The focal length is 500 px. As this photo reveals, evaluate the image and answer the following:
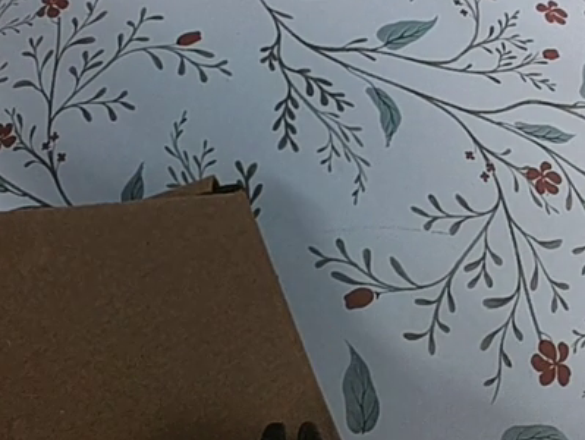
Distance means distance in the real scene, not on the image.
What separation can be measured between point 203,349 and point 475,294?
111 mm

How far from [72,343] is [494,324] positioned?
14.2 cm

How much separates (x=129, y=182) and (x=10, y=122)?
70 millimetres

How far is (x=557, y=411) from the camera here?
0.520 feet

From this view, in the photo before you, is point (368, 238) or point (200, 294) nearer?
point (200, 294)

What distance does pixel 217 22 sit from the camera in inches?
8.33

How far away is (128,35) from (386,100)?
0.394 ft

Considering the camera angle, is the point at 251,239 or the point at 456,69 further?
the point at 456,69

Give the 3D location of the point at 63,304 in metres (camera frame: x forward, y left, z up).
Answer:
(0.089, 0.044, -0.017)

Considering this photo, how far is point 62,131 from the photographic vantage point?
19.5 centimetres

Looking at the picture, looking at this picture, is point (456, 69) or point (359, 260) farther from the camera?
point (456, 69)

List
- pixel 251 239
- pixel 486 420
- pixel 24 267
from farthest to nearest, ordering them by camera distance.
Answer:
pixel 486 420 > pixel 251 239 > pixel 24 267

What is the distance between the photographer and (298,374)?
4.34 inches

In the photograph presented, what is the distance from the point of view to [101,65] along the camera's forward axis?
0.673 ft

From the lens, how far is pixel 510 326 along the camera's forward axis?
0.555 feet

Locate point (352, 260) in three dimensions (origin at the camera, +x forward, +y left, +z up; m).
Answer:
(0.178, -0.021, -0.014)

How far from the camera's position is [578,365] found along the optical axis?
0.16 metres

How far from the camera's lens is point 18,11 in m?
0.22

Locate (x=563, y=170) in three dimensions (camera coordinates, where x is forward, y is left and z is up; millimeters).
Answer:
(188, -114, 19)

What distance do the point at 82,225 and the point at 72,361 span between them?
0.093 ft

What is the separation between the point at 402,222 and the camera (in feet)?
0.60

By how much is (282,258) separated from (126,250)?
0.08 meters

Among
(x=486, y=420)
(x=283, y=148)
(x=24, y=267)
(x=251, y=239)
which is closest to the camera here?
(x=24, y=267)
